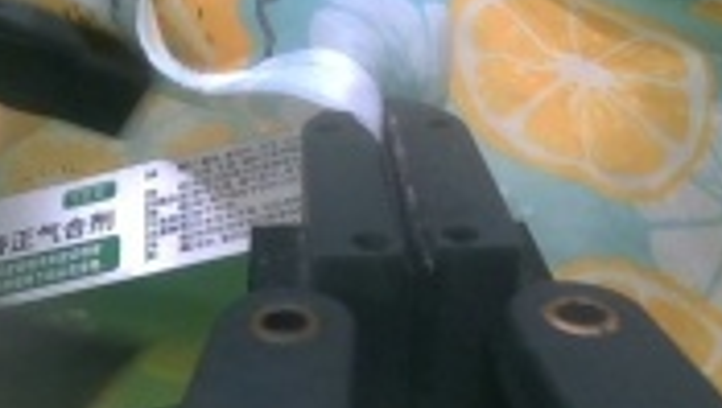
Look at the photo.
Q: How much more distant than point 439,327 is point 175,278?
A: That's about 91mm.
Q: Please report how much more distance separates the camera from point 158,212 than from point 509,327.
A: Something like 107mm.
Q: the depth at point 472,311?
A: Depth: 80mm.
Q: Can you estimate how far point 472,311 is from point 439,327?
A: They're about 3mm apart.
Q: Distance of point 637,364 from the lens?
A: About 67mm from the camera.
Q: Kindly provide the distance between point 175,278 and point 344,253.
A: Approximately 99mm.
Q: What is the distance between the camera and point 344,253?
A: Maybe 79mm.
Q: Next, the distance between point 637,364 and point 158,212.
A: Approximately 127mm.
